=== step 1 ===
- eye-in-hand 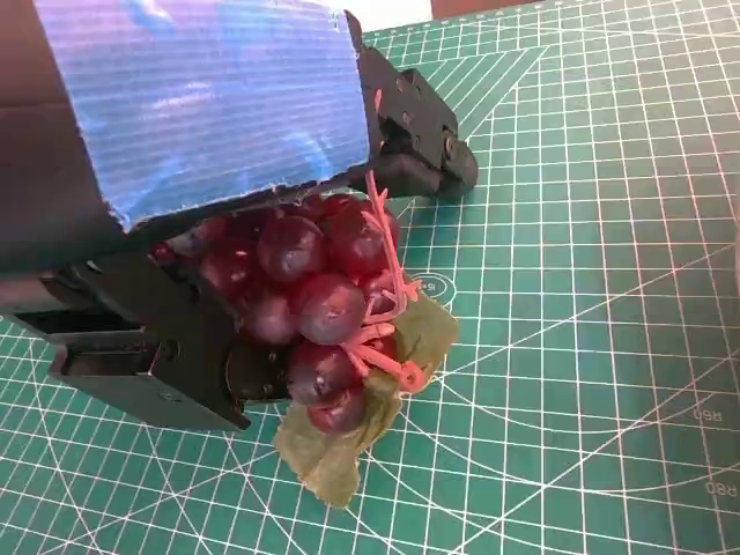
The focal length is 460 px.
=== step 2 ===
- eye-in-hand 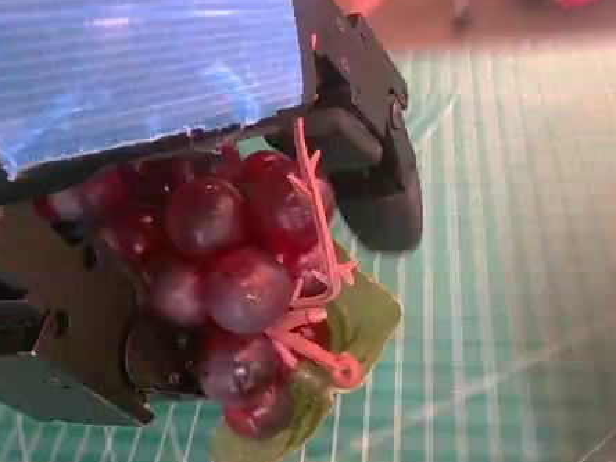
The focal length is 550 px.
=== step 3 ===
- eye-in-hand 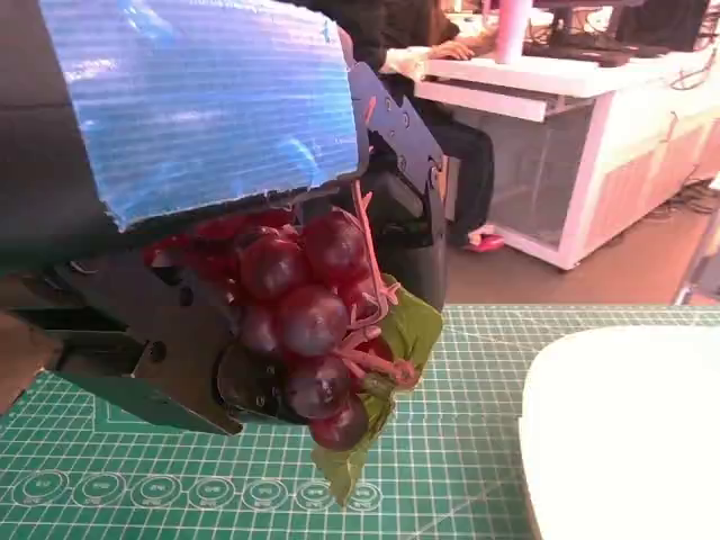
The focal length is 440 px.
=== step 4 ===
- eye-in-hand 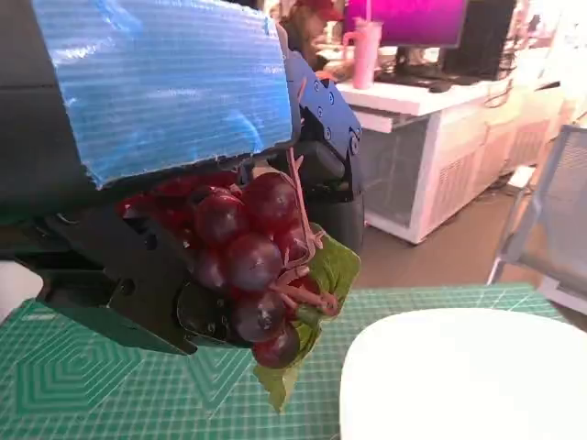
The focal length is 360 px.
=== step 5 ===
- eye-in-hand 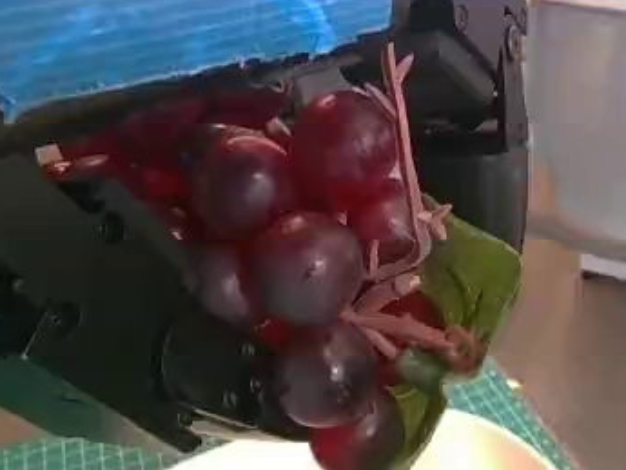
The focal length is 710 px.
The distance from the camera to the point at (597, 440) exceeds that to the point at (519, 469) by 36.6 inches.
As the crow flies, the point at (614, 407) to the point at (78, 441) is 45.3 inches.
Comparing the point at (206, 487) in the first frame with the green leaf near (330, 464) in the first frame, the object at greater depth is the point at (206, 487) in the first frame.
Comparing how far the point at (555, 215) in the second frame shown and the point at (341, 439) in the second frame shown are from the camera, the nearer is the point at (341, 439) in the second frame shown.
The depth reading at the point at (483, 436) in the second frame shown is 6.7 inches.
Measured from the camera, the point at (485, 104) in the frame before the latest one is 73.2 inches away.
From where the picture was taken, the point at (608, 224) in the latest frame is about 40.6 inches away.
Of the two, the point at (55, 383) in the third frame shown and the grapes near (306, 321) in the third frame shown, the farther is the point at (55, 383) in the third frame shown.
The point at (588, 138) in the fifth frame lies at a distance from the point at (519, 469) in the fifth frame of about 29.7 inches.
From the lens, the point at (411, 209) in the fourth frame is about 72.5 inches away.
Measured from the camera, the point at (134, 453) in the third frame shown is 10.5 inches away.
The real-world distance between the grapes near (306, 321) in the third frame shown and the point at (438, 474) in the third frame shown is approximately 8.2 inches.
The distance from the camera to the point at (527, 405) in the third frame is 9.0 inches.
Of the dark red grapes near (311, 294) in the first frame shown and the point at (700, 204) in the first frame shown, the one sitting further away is the point at (700, 204) in the first frame shown.
